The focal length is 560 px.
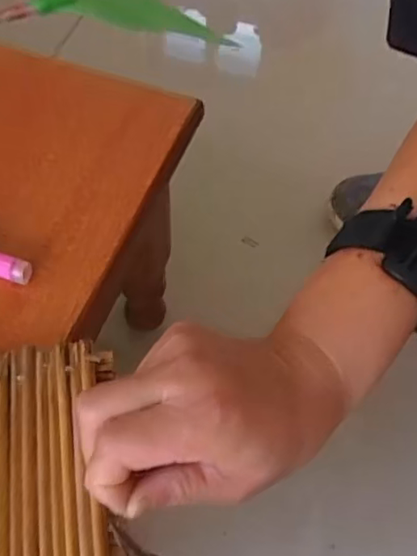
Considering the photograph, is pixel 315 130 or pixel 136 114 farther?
pixel 315 130

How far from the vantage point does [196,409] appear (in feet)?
0.709

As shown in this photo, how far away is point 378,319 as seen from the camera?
0.265m

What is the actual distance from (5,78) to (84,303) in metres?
0.186

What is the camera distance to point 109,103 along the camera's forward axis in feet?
1.311

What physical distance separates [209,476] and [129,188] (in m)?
0.196

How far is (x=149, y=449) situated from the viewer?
0.211 meters

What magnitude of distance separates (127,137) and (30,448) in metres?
0.216

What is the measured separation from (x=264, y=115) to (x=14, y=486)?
28.00 inches

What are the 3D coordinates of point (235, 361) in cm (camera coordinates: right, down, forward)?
(1.2, 3.8, 24.7)

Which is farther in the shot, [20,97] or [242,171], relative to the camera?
[242,171]

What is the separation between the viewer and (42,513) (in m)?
0.236

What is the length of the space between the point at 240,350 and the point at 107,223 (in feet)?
0.430

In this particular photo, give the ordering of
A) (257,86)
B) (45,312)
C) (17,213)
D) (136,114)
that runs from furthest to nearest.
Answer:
(257,86)
(136,114)
(17,213)
(45,312)

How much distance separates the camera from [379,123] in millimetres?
851

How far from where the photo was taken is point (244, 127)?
2.825ft

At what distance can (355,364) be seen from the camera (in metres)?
0.262

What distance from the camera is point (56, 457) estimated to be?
0.251m

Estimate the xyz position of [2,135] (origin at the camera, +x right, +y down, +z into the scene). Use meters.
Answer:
(-0.131, -0.086, 0.378)

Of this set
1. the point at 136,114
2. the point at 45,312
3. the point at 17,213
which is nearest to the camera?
the point at 45,312

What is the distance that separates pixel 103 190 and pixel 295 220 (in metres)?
0.558

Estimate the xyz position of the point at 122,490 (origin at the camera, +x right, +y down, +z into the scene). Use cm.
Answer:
(-3.6, 8.7, 21.8)

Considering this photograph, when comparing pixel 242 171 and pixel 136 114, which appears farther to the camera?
pixel 242 171
